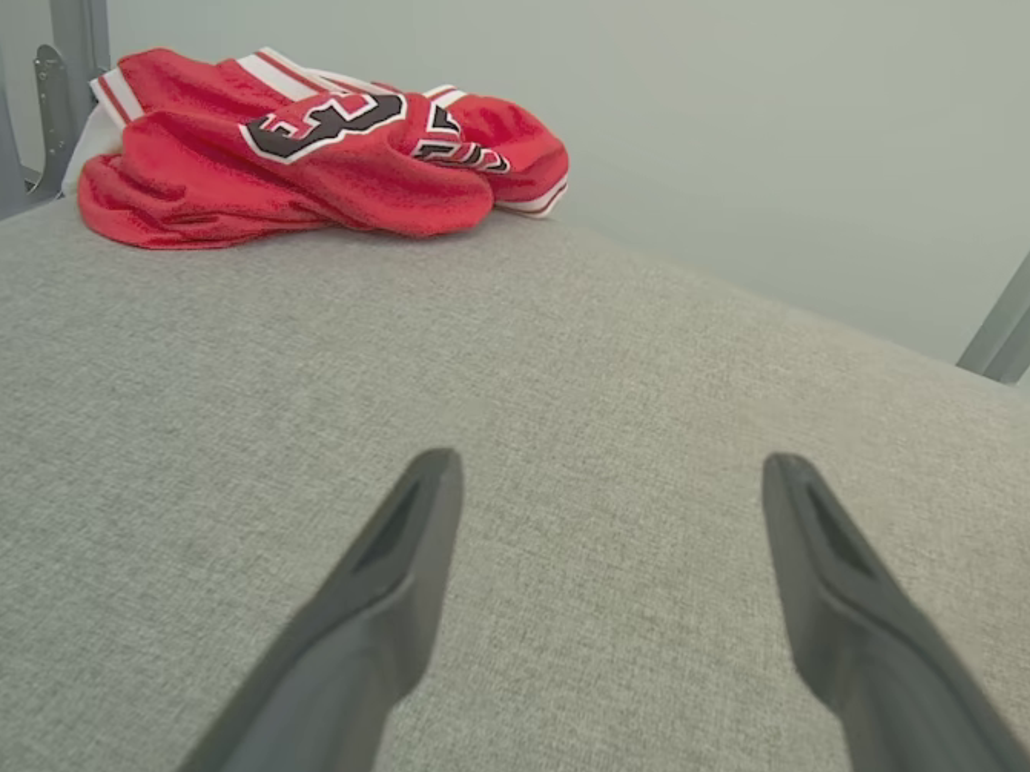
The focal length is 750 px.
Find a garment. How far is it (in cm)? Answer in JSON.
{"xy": [272, 148], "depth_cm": 33.8}
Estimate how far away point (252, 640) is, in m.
0.20
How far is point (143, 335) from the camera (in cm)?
28.0
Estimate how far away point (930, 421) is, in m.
0.38
